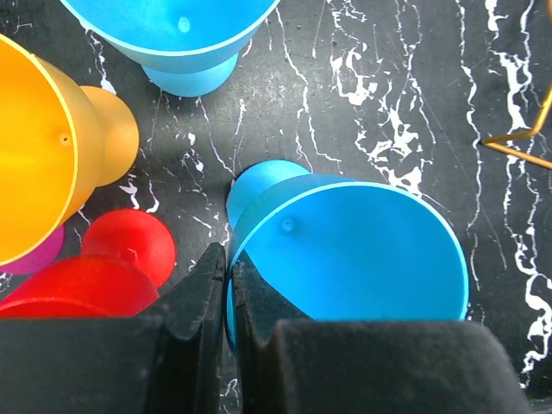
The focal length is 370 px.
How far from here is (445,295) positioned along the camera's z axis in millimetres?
139

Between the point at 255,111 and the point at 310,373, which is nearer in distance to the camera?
the point at 310,373

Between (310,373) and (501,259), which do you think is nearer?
(310,373)

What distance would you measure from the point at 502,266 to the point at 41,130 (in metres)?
0.383

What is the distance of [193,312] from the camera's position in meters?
0.081

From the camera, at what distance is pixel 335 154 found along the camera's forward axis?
30.5cm

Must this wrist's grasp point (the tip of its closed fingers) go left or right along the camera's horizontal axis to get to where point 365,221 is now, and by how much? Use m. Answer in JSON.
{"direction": "right", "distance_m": 0.060}

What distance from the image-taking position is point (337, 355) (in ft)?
0.107

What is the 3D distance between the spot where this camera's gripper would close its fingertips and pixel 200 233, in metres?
0.155

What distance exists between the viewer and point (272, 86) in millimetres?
286

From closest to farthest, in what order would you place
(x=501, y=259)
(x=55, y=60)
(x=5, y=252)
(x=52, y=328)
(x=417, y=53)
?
(x=52, y=328), (x=5, y=252), (x=55, y=60), (x=417, y=53), (x=501, y=259)

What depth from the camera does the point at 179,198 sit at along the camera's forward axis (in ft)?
0.947

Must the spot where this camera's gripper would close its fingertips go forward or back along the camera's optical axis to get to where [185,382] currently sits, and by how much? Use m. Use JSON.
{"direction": "back", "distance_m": 0.098}

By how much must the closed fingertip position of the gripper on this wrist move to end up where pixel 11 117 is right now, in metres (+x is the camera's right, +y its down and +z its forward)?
(-0.122, -0.067, 0.036)

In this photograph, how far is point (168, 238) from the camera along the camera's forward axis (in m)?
0.290

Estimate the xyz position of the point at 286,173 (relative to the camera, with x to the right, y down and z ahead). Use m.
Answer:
(0.007, -0.025, 0.281)

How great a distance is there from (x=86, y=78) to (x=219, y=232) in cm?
15.3

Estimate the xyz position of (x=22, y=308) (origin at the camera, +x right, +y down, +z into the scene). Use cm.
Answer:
(-9.1, 3.6, 12.3)

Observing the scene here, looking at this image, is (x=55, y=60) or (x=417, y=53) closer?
(x=55, y=60)

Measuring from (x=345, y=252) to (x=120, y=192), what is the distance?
0.179 metres

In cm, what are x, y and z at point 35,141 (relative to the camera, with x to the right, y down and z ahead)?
(-14.2, -3.9, 20.5)

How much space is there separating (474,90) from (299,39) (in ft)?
0.488

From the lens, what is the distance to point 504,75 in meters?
0.319

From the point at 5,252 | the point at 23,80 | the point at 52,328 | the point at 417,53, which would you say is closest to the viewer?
the point at 52,328

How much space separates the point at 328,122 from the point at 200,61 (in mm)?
178

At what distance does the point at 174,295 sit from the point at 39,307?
0.069 m

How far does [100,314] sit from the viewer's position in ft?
0.420
